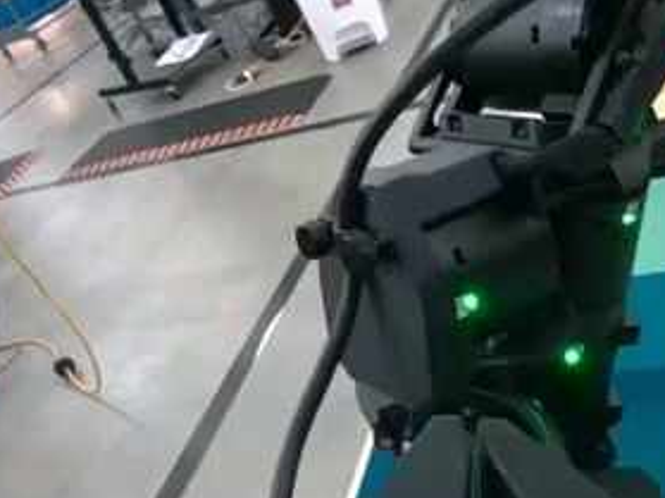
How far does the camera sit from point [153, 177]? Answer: 3.62 m
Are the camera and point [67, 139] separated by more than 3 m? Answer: yes
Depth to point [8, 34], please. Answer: 5.88 m
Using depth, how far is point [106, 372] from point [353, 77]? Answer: 1.85 m
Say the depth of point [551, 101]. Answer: 0.26 m
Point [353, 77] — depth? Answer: 3.62 m
